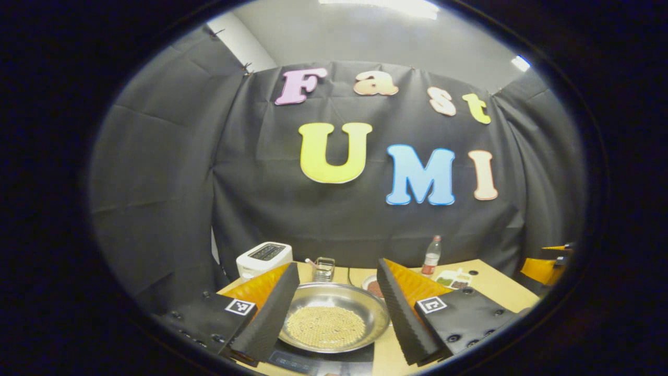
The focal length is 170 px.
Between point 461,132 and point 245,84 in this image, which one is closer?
point 461,132

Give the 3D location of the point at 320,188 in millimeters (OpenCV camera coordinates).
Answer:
(-66, -17, 805)

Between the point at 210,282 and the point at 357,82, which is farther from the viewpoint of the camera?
the point at 357,82

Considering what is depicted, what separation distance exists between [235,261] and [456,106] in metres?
1.834

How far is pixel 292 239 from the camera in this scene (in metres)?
0.811

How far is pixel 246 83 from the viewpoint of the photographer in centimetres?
84.1

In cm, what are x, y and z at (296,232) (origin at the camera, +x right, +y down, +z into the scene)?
(-19.1, 23.8, 80.9)

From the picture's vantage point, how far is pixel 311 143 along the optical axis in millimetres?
807

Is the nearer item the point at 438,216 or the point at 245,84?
the point at 438,216

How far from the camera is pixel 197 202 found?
668 mm

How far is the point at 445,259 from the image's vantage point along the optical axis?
69.6cm

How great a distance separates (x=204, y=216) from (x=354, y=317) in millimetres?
896

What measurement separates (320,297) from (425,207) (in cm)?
67.2

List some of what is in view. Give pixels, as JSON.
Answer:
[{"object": "bright ceiling light", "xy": [387, 2]}]

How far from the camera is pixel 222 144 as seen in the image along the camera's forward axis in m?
0.818

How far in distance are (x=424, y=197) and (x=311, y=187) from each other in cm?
57.1

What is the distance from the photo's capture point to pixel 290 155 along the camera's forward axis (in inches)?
32.16

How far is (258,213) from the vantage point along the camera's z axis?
819 mm
